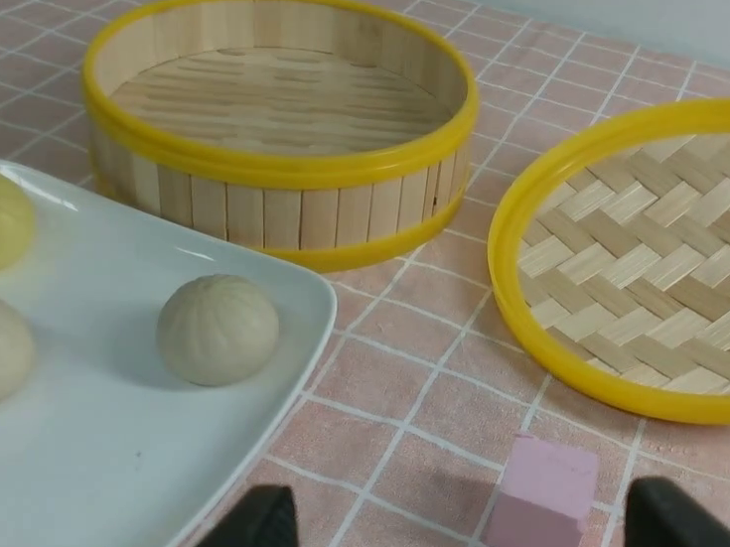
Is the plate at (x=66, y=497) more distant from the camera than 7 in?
Yep.
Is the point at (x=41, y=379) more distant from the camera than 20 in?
Nope.
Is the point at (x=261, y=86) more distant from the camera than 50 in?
Nope.
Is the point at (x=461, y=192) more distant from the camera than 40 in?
Nope.
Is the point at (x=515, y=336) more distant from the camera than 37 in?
Nope.
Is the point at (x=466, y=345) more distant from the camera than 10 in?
Yep.
